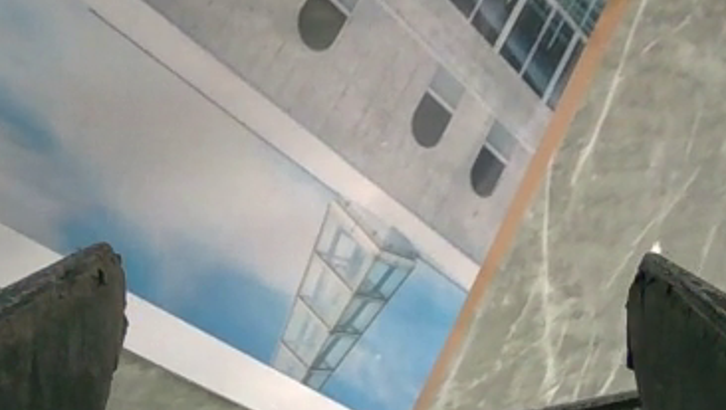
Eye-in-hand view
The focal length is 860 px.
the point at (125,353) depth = 262 millimetres
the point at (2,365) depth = 107 millimetres
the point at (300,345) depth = 298 millimetres
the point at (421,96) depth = 313 millimetres
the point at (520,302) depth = 372 millimetres
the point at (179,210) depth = 261 millimetres
